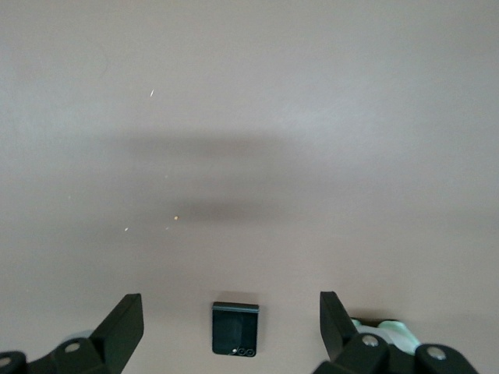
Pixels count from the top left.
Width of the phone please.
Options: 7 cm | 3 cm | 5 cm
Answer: 7 cm
